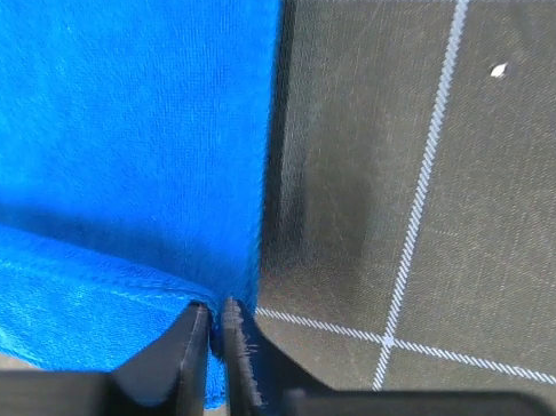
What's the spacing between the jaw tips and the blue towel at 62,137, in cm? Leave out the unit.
9.5
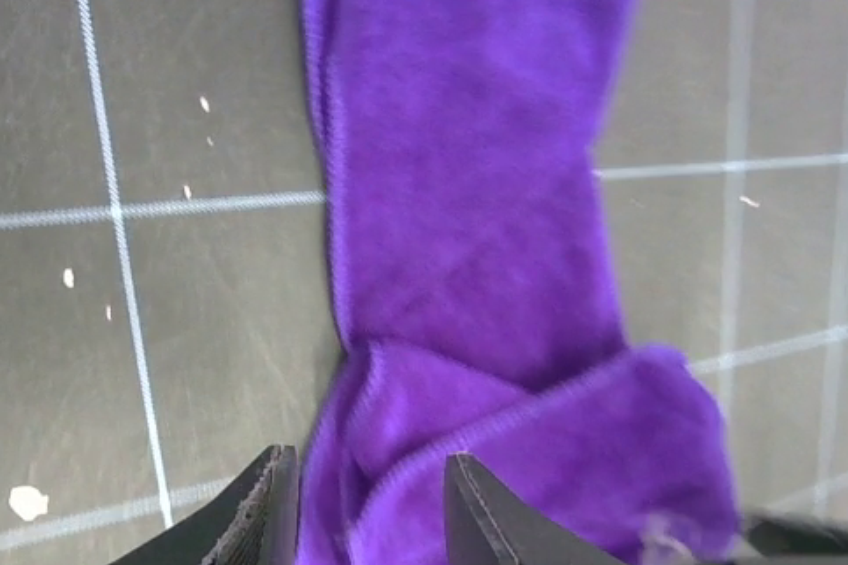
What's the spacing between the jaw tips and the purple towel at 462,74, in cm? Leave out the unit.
19.1
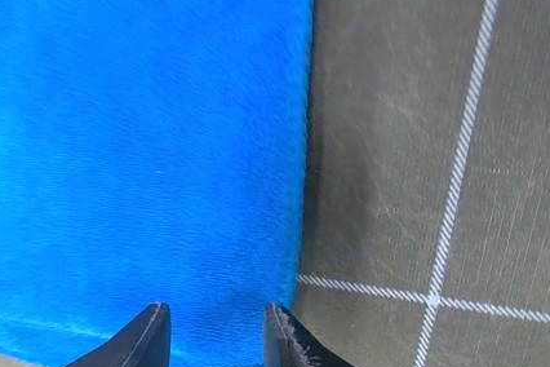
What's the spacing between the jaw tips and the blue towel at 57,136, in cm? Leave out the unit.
8.6
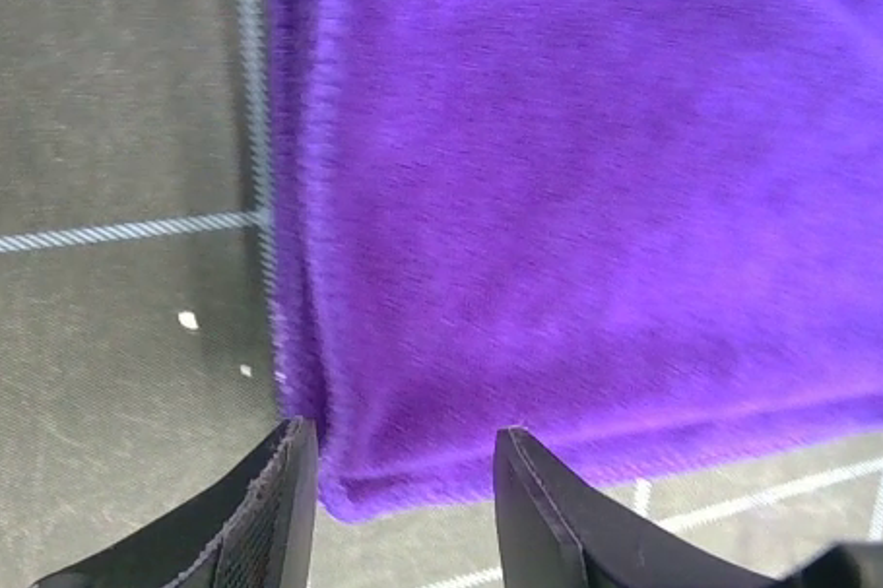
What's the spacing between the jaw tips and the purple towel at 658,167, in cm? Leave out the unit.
9.3
